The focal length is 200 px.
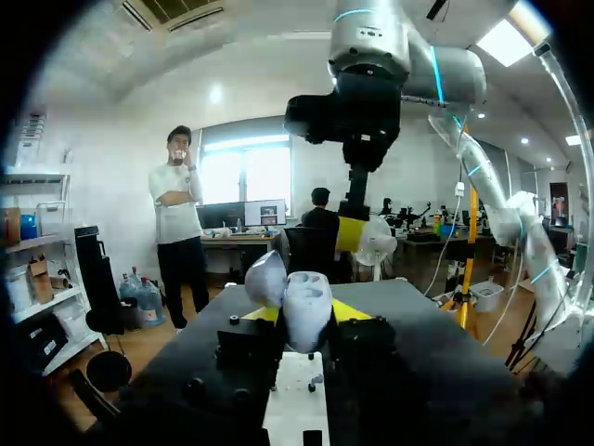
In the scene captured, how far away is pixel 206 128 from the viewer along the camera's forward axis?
2823 mm

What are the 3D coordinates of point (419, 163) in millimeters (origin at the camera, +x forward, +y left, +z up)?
(2633, -1817, 1030)

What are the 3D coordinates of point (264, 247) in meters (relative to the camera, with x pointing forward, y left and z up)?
(2.282, 0.482, -0.240)

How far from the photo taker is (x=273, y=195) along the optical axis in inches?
118.16

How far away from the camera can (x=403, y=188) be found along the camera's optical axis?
270.3 cm

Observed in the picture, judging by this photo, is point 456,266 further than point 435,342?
Yes

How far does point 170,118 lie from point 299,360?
334.9 cm

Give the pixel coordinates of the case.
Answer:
(308,294)

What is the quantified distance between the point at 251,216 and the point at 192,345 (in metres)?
2.362

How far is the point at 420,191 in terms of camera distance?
267.7 centimetres

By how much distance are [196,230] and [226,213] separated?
1376mm

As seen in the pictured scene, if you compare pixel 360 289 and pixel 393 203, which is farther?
pixel 393 203

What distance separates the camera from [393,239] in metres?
1.047

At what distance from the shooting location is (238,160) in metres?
2.957

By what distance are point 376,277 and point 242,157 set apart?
274.5 cm

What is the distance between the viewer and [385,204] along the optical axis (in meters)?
2.005

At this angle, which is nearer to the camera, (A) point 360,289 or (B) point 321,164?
(A) point 360,289

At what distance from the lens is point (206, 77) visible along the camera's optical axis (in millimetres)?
1528
